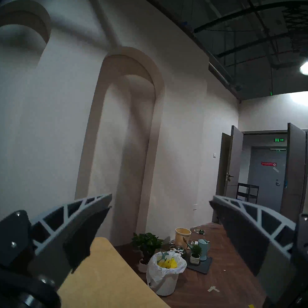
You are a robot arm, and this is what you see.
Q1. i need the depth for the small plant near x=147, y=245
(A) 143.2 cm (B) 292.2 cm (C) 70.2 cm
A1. A

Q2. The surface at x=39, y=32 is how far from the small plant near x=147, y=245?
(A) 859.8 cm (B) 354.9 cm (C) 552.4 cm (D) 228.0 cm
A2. D

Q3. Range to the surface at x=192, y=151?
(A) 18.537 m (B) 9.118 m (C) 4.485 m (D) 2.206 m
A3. D

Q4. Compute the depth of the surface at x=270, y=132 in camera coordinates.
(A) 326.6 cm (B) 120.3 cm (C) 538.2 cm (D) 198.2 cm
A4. A

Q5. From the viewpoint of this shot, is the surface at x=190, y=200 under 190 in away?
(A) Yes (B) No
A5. A

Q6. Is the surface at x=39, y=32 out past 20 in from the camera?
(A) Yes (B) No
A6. A

